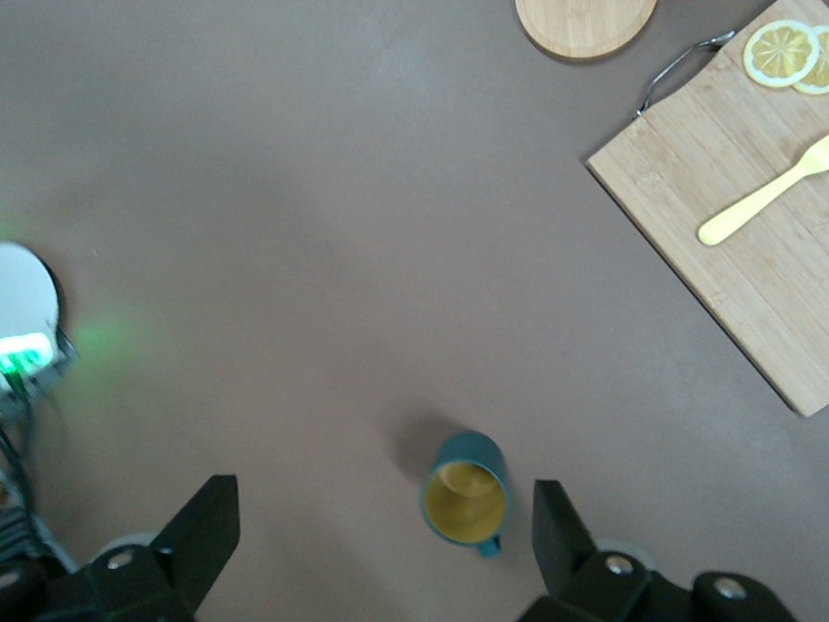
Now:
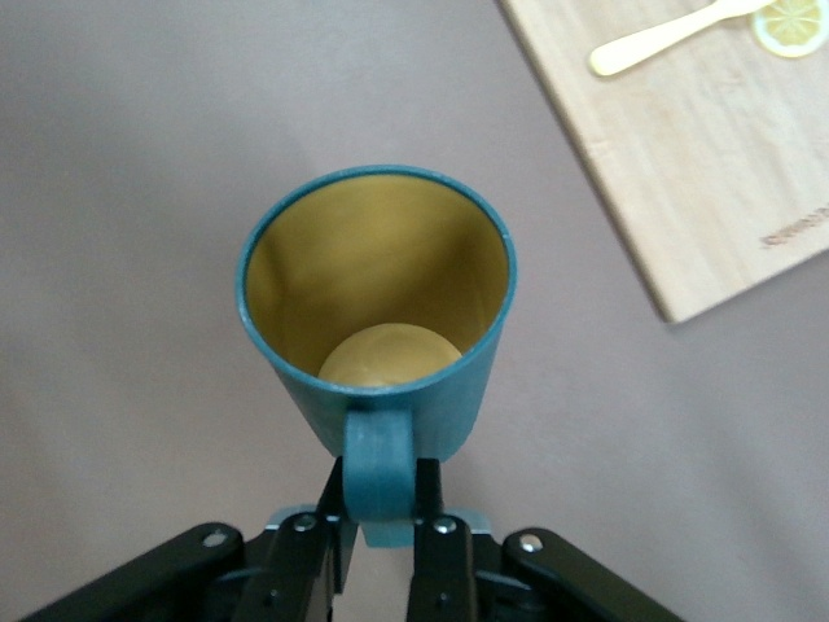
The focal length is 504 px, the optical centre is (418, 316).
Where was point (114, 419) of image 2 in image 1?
[406, 547]
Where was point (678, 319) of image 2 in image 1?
[807, 414]
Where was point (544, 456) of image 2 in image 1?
[716, 528]
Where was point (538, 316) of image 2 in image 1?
[691, 429]
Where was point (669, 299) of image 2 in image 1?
[797, 402]
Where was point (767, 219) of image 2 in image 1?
out of view
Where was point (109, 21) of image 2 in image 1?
[332, 282]
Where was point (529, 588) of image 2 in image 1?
on the gripper
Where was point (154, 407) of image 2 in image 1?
[431, 535]
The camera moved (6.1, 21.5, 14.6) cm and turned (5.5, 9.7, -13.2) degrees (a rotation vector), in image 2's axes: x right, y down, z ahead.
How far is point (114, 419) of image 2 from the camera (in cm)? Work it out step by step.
In image 1: (406, 547)
Lens distortion: small
With the camera's turn undone = (406, 547) rotated by (-5.5, -9.7, 13.2) degrees = (254, 596)
Disparity in y = 596 - 419 = 177 px
Pixels from centre = 596 - 316 = 280 px
Depth = (focal length · move down - pixels from centre · move ahead) / disparity = (504 · 21.5 - 280 · 14.6) / 177 = (10836 - 4088) / 177 = 6748 / 177 = 38.1 cm
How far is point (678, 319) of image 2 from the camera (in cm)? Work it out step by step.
In image 1: (807, 414)
Lens distortion: small
With the camera's turn undone = (807, 414) rotated by (-5.5, -9.7, 13.2) degrees = (661, 524)
Disparity in y = 524 - 319 = 205 px
Pixels from centre = 524 - 316 = 208 px
Depth = (focal length · move down - pixels from centre · move ahead) / disparity = (504 · 21.5 - 208 · 14.6) / 205 = (10836 - 3036.8) / 205 = 7799.2 / 205 = 38.0 cm
